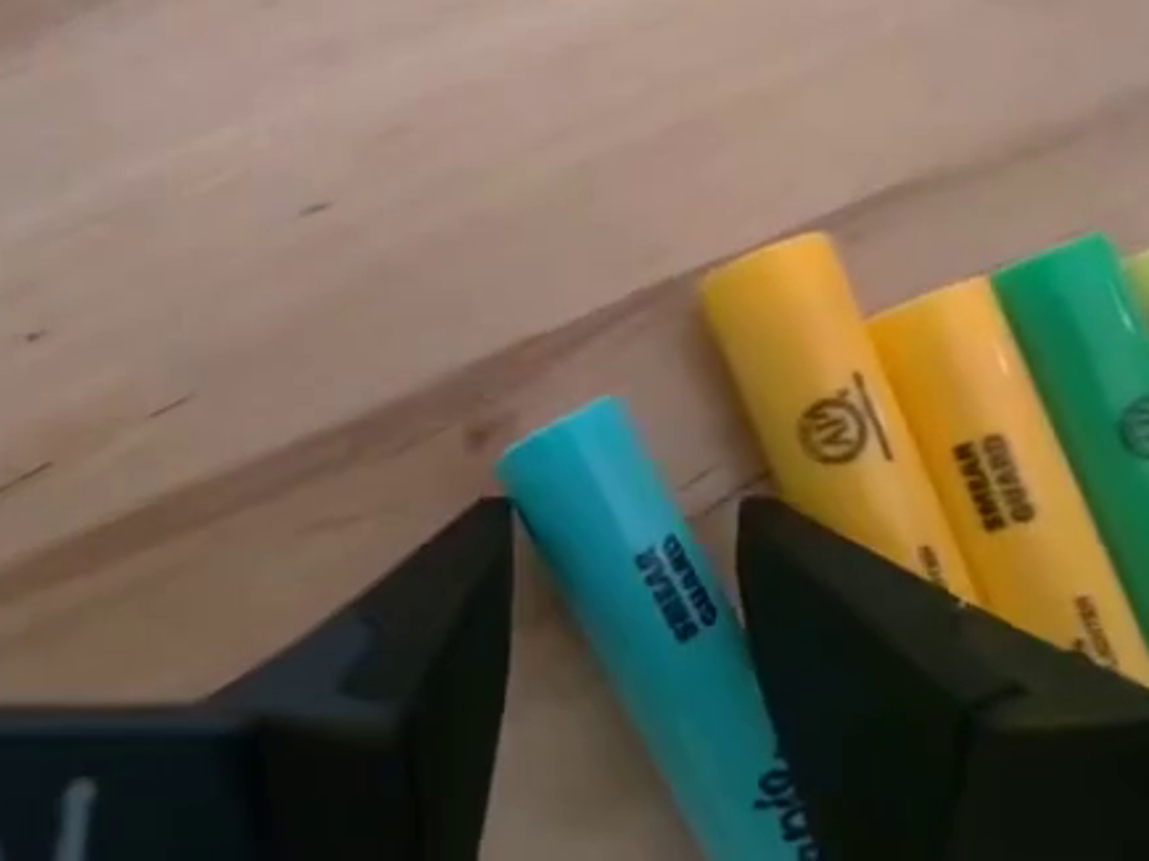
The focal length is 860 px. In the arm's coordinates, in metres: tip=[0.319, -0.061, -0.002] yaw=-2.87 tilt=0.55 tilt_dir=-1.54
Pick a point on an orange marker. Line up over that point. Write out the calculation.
Orange marker: at (989, 450)
Spot straight below the gripper: (633, 543)
Gap right in the picture ~ 0.043 m
Gap up in the picture ~ 0.011 m
Picture right, in the arm's axes = (cos(yaw), sin(yaw)) = (cos(-2.87), sin(-2.87)) = (-0.963, -0.268)
Picture up, in the arm's axes = (-sin(yaw), cos(yaw)) = (0.268, -0.963)
Move = gap right * picture right + gap up * picture up = 0.043 * (-0.963, -0.268) + 0.011 * (0.268, -0.963) = (-0.038, -0.022) m
Target = tip + move = (0.319, -0.061) + (-0.038, -0.022) = (0.281, -0.083) m
Length of the move = sqrt((-0.038)**2 + (-0.022)**2) = 0.044 m
Lined up to begin with (within 0.02 m)? 0.044 >= 0.02, so no
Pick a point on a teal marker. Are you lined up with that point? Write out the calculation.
Teal marker: at (608, 529)
Spot straight below the gripper: (633, 543)
Gap right in the picture ~ -0.004 m
Gap up in the picture ~ 0.001 m
Picture right, in the arm's axes = (cos(yaw), sin(yaw)) = (cos(-2.87), sin(-2.87)) = (-0.963, -0.268)
Picture up, in the arm's axes = (-sin(yaw), cos(yaw)) = (0.268, -0.963)
Move = gap right * picture right + gap up * picture up = -0.004 * (-0.963, -0.268) + 0.001 * (0.268, -0.963) = (0.004, 0.000) m
Target = tip + move = (0.319, -0.061) + (0.004, 0.000) = (0.323, -0.061) m
Length of the move = sqrt(0.004**2 + 0.000**2) = 0.004 m
Lined up (within 0.02 m)? 0.004 < 0.02, so yes
